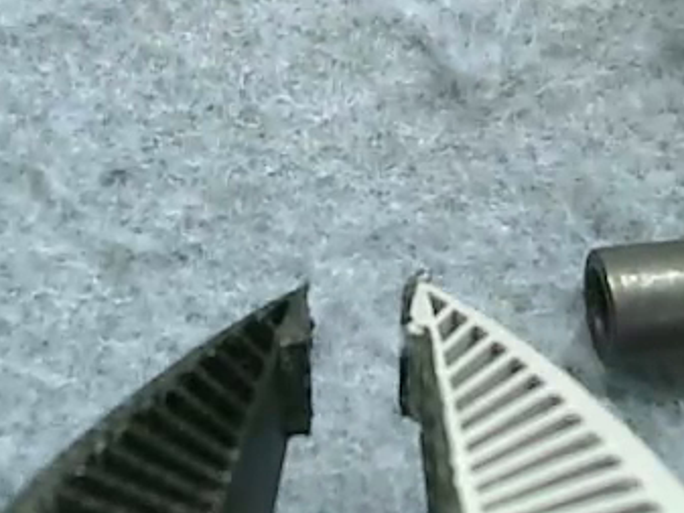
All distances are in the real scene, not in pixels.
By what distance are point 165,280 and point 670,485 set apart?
0.288 ft

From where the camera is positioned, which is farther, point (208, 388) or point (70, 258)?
point (70, 258)

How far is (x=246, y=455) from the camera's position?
0.341 ft

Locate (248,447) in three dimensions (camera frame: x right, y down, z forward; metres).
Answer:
(-0.010, 0.021, 0.105)

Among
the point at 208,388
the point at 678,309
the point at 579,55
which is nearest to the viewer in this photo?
the point at 208,388

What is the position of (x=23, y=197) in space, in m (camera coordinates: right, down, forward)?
(-0.054, -0.010, 0.155)

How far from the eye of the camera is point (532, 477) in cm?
9.4

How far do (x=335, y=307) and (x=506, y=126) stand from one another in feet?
0.135

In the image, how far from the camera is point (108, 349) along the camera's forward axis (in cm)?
15.1

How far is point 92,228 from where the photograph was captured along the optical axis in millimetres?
154

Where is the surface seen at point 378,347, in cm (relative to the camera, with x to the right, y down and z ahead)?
(0.6, 1.5, 14.8)

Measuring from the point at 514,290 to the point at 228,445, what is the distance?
0.204 ft

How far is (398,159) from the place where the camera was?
0.152 meters

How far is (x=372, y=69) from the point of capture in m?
0.154

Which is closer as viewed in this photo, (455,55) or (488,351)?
(488,351)

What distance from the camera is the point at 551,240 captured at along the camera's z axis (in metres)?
0.148

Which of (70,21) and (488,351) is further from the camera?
(70,21)

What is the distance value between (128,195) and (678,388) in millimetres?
94

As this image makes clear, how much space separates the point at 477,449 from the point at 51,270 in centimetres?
8.5

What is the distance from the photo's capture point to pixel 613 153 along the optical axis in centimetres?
14.9

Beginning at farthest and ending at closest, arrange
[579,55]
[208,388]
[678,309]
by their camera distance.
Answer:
[579,55]
[678,309]
[208,388]

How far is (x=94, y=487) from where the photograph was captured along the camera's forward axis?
0.095 metres

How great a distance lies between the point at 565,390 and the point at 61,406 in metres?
0.083
